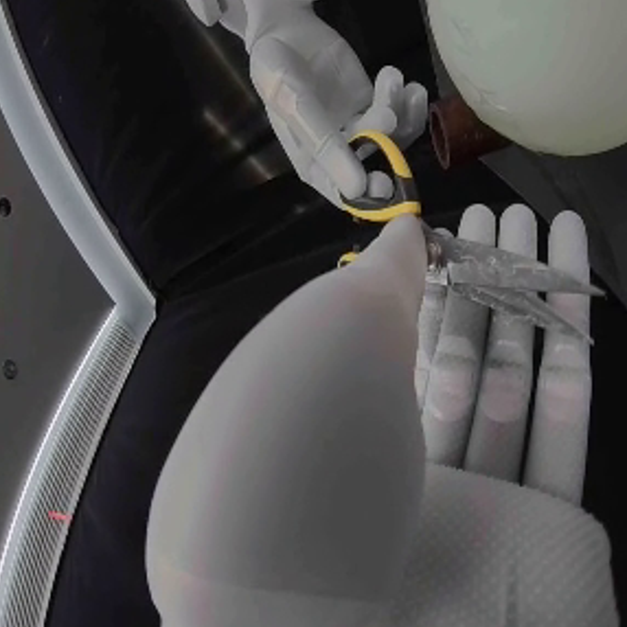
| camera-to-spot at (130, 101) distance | 1.10 meters |
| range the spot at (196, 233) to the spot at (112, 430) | 0.87 meters |
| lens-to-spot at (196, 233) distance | 1.46 meters |
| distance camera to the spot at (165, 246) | 1.52 meters |
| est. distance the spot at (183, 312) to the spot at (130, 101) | 0.87 meters |
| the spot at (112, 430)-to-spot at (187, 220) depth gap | 0.26 meters |
